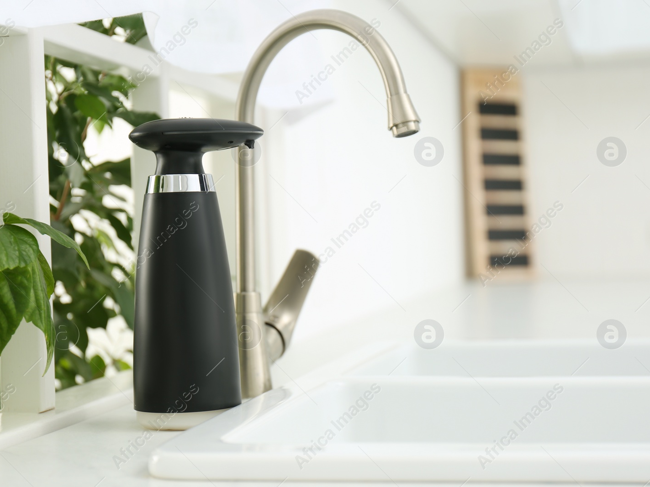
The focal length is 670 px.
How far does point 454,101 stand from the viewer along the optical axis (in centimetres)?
362

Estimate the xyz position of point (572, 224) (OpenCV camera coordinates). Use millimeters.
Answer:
(1413, -107, 3778)

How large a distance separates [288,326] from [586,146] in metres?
3.43

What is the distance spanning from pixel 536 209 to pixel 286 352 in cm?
309

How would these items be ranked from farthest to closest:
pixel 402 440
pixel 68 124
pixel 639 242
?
pixel 639 242 → pixel 68 124 → pixel 402 440

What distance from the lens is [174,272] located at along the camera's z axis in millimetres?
528

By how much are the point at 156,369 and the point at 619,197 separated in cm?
367

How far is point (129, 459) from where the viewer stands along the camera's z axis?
463 mm

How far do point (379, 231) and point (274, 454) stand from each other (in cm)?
179

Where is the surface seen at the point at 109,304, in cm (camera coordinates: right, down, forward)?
(-51, 15, 159)

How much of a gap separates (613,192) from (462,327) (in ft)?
9.03

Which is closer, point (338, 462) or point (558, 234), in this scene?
point (338, 462)

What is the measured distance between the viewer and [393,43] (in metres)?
2.40

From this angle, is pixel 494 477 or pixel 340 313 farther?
pixel 340 313

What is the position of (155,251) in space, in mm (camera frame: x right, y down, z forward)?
(-134, 7, 532)

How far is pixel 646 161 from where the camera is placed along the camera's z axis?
12.1 ft

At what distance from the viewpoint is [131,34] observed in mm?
927

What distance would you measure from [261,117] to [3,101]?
80 cm

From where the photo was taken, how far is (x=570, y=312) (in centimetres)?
166

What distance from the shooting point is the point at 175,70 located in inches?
39.8

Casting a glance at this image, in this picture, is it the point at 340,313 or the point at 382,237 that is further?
the point at 382,237

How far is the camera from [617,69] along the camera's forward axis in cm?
373

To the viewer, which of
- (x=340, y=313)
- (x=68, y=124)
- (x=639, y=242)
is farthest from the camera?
(x=639, y=242)
